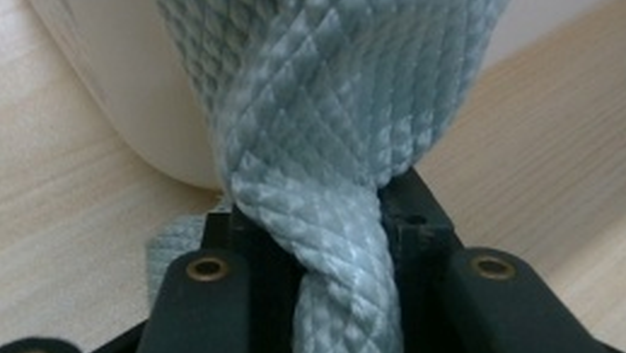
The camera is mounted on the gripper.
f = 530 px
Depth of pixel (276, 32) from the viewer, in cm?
6.6
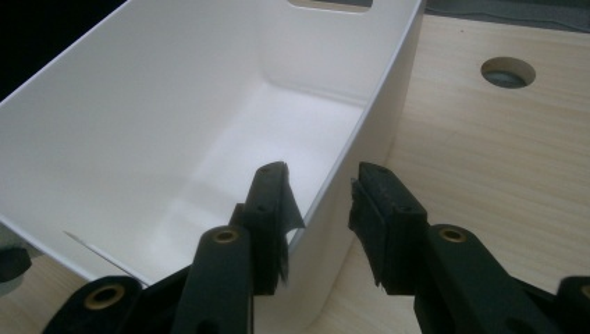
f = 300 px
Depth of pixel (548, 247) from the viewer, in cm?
21.4
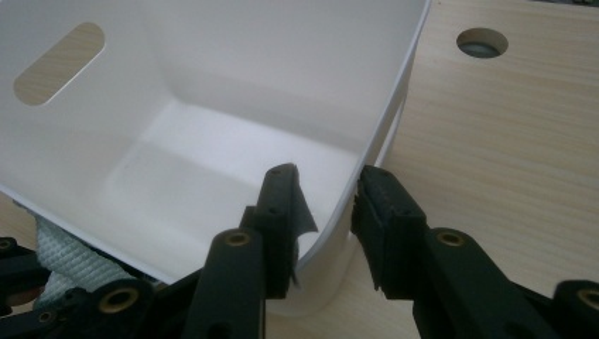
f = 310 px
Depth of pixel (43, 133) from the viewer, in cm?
24.0
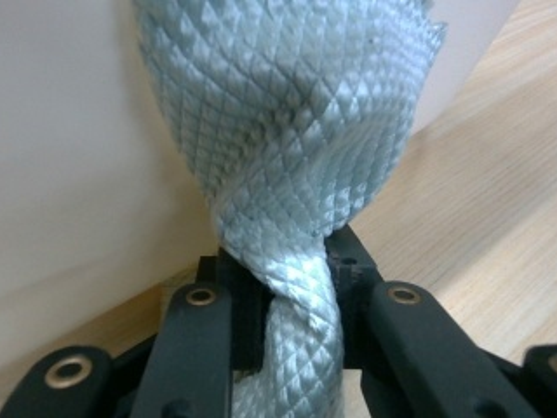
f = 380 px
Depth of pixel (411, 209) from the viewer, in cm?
16.5
